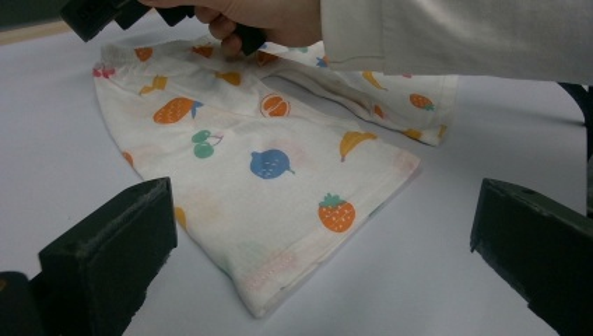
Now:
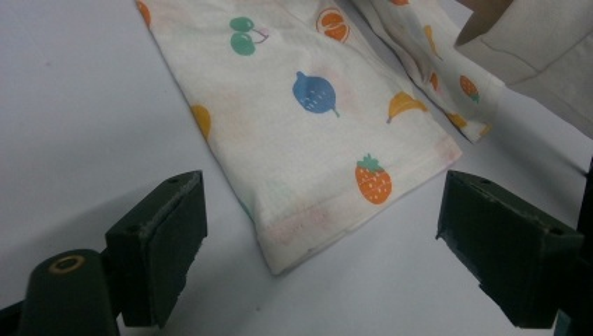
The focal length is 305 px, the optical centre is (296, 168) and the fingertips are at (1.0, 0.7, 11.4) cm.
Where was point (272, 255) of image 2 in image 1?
[249, 302]
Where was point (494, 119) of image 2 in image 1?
[454, 116]
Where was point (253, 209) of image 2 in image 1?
[228, 269]
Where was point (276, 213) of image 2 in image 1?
[248, 267]
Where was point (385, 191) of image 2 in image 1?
[348, 218]
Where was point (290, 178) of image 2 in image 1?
[258, 236]
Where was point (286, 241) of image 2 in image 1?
[258, 287]
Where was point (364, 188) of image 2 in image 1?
[328, 222]
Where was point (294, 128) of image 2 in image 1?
[256, 196]
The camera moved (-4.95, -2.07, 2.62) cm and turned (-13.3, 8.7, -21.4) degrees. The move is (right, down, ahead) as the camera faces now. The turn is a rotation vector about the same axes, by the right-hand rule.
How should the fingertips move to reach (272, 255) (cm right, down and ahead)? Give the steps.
Same point in image 1: (249, 302)
Lens distortion: small
Corrected for the turn = (249, 302) rotated by (13.3, -8.7, 21.4) degrees = (173, 196)
Parallax in x = 173 - 272 = -99 px
Pixels from centre = 173 - 296 = -123 px
Depth = (focal length · move right - pixels from centre · move ahead) / parallax = (305 · (-4.95) - (-123) · 2.62) / (-99) = (-1509.75 - (-322.26)) / (-99) = -1187.49 / (-99) = 12.0 cm
Right of the camera = (x - centre x) · depth / focal length = (272 - 296) · 12.0 / 305 = -0.9 cm
Down from the camera = (y - centre y) · depth / focal length = (255 - 168) · 12.0 / 305 = 3.4 cm
Offset = (right, down, depth) - fingertips = (-0.9, 3.4, 12.0) - (1.0, 0.7, 11.4) = (-1.9, 2.7, 0.6) cm
Between the fingers? no
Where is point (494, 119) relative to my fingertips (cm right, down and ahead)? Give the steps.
Same point in image 1: (454, 116)
Lens distortion: small
Corrected for the turn = (454, 116) rotated by (13.3, -8.7, 21.4) degrees = (426, 100)
Parallax in x = 426 - 494 = -68 px
Pixels from centre = 426 - 296 = 130 px
Depth = (focal length · move right - pixels from centre · move ahead) / parallax = (305 · (-4.95) - 130 · 2.62) / (-68) = (-1509.75 - 340.6) / (-68) = -1850.35 / (-68) = 27.2 cm
Right of the camera = (x - centre x) · depth / focal length = (494 - 296) · 27.2 / 305 = 17.7 cm
Down from the camera = (y - centre y) · depth / focal length = (119 - 168) · 27.2 / 305 = -4.4 cm
Offset = (right, down, depth) - fingertips = (17.7, -4.4, 27.2) - (1.0, 0.7, 11.4) = (16.7, -5.1, 15.8) cm
Between the fingers? no
